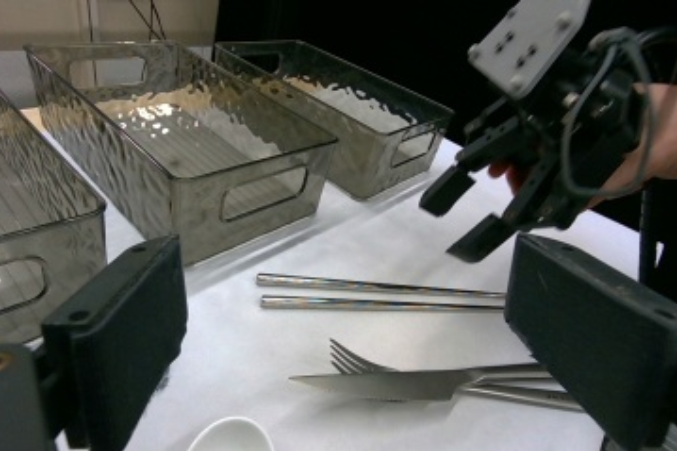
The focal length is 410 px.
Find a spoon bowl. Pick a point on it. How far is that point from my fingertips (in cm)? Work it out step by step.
Where the fingertips would meet: pixel (349, 253), depth ≈ 11.4 cm
Spoon bowl: pixel (229, 434), depth ≈ 19.5 cm
Forward = object depth − fingertip depth = 19.5 − 11.4 = 8.1 cm
Right of the fingertips ≈ -5.1 cm
Down from the fingertips ≈ 9.2 cm
Total distance = √(forward² + right² + down²) = √(8.1² + (-5.1)² + 9.2²) = 13.3 cm
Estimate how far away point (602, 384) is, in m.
0.070
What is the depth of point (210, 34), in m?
1.557
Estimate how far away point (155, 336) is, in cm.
8.1
